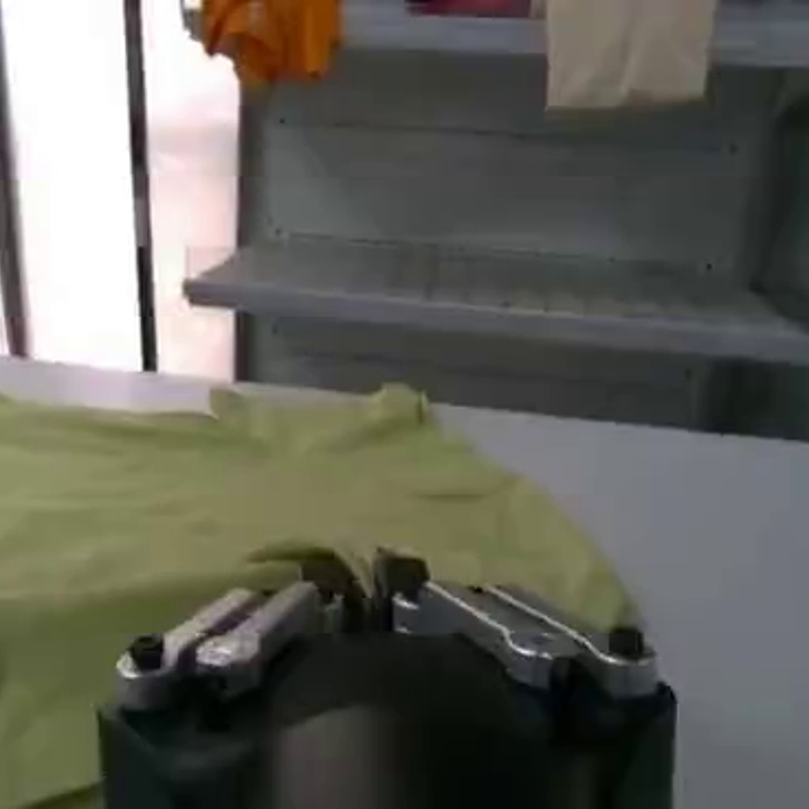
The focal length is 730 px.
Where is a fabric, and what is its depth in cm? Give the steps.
Pixel: (627, 47)
Edge pixels: (548, 54), (708, 54)
Apparent span = 708 - 548 = 160 px
True span ≈ 18.9 cm
Depth = focal length * true span / apparent span = 730 * 18.9 / 160 = 86.2 cm
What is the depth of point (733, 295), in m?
1.150
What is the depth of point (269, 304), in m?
1.063
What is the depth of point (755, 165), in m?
1.217
